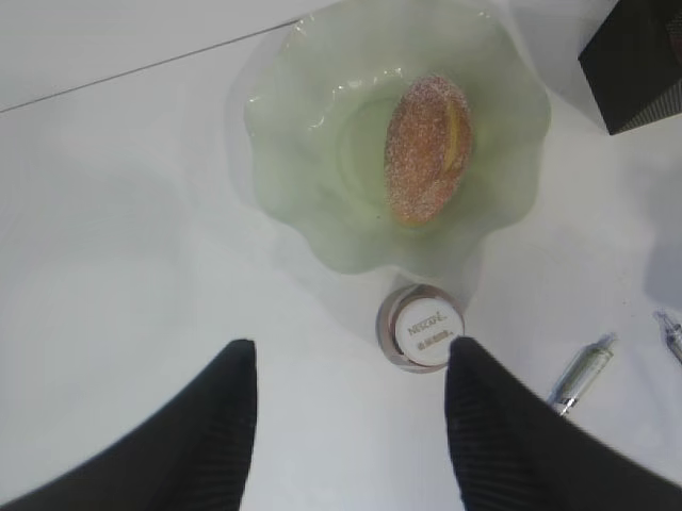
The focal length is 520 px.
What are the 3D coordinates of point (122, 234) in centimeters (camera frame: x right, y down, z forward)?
(-18.4, -0.3, 44.1)

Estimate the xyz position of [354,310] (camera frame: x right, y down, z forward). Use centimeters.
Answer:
(1.0, 5.7, 41.5)

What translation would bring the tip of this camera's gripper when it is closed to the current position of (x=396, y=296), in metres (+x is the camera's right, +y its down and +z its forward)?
(0.032, 0.005, 0.204)

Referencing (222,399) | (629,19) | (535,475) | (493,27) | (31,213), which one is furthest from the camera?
(31,213)

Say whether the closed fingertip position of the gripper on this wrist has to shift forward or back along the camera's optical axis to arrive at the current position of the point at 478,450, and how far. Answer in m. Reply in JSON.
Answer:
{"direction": "back", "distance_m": 0.025}

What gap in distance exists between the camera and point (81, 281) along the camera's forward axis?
438mm

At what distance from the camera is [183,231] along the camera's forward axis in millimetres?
437

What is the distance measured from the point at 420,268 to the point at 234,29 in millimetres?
268

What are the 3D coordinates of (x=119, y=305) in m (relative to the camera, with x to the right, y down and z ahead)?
(-0.182, 0.055, 0.432)

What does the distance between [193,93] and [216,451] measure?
1.355ft

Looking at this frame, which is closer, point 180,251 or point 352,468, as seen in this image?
point 352,468

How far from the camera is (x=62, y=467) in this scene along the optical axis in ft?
1.369

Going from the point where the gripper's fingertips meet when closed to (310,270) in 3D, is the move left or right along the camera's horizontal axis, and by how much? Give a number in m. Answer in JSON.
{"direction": "left", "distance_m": 0.027}

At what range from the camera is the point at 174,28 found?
464mm

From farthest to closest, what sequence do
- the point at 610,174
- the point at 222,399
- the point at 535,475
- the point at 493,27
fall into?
the point at 610,174 → the point at 493,27 → the point at 222,399 → the point at 535,475

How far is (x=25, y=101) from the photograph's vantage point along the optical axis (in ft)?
1.530

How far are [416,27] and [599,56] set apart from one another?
0.139m

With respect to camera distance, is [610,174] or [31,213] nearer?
[610,174]

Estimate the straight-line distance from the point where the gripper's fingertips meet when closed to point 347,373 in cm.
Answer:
29.7

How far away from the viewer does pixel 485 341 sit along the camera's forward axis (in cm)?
40.4

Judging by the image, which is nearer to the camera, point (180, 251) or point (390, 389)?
point (390, 389)

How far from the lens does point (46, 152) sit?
0.457 m

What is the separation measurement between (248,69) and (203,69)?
40 mm

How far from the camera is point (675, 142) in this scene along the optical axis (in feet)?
1.359

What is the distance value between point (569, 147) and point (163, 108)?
339 mm

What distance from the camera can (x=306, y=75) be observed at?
0.410 m

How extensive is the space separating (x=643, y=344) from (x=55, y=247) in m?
0.473
